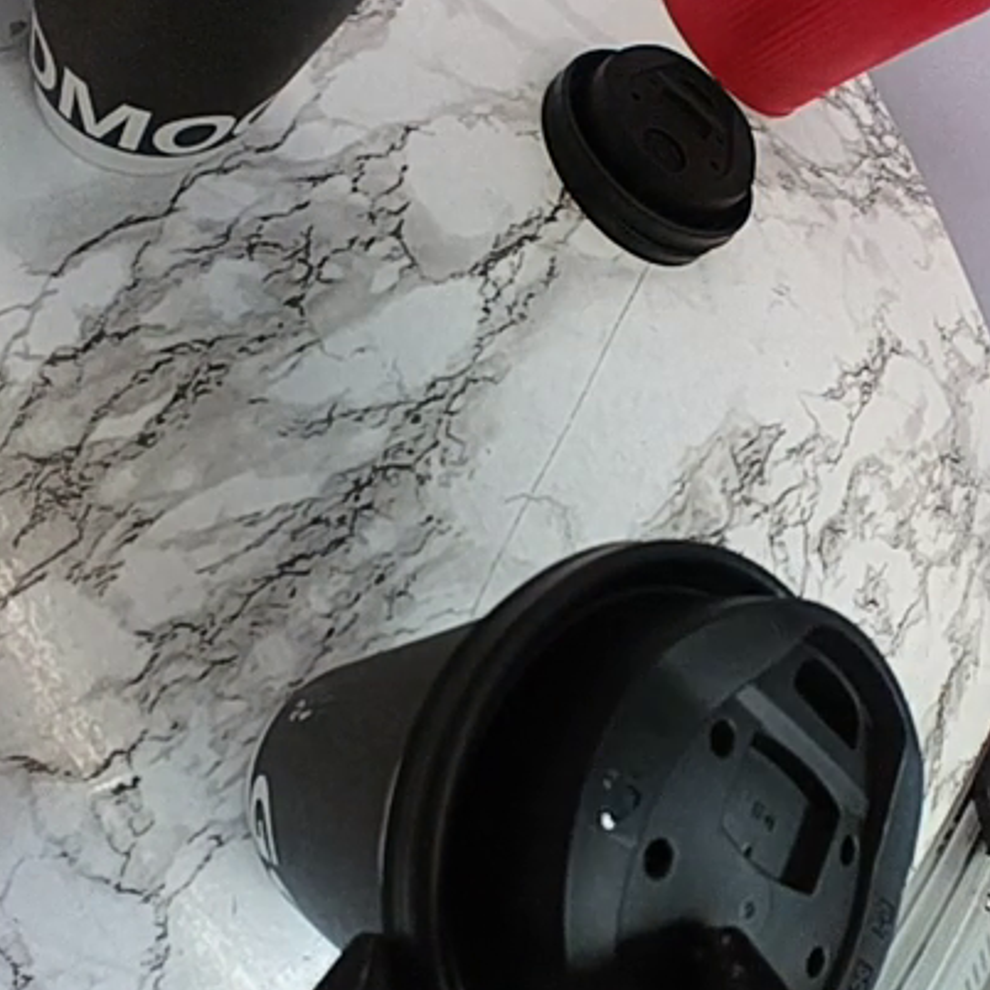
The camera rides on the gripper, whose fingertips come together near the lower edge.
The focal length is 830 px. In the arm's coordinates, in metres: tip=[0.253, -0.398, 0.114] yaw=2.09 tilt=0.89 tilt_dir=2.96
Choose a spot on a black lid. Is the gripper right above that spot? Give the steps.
Black lid: at (648, 139)
Going straight down, the gripper lands at: (547, 968)
Offset right in the picture ≈ 0.111 m
Offset up in the picture ≈ 0.220 m
Picture right, in the arm's axes = (cos(yaw), sin(yaw)) = (cos(2.09), sin(2.09)) = (-0.496, 0.868)
Picture up, in the arm's axes = (-sin(yaw), cos(yaw)) = (-0.868, -0.496)
Move = offset right · picture right + offset up · picture up = 0.111 · (-0.496, 0.868) + 0.220 · (-0.868, -0.496) = (-0.246, -0.013) m
Target = tip + move = (0.253, -0.398) + (-0.246, -0.013) = (0.007, -0.411) m
Distance to move = √((-0.246)² + (-0.013)²) = 0.246 m
Lined up (within 0.02 m)? 0.246 ≥ 0.02, so no
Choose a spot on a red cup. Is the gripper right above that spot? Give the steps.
Red cup: at (789, 13)
Going straight down, the gripper lands at: (547, 968)
Offset right in the picture ≈ 0.185 m
Offset up in the picture ≈ 0.322 m
Picture right, in the arm's axes = (cos(yaw), sin(yaw)) = (cos(2.09), sin(2.09)) = (-0.496, 0.868)
Picture up, in the arm's axes = (-sin(yaw), cos(yaw)) = (-0.868, -0.496)
Move = offset right · picture right + offset up · picture up = 0.185 · (-0.496, 0.868) + 0.322 · (-0.868, -0.496) = (-0.371, 0.001) m
Target = tip + move = (0.253, -0.398) + (-0.371, 0.001) = (-0.118, -0.397) m
Distance to move = √((-0.371)² + 0.001²) = 0.371 m
Lined up (within 0.02 m)? 0.371 ≥ 0.02, so no
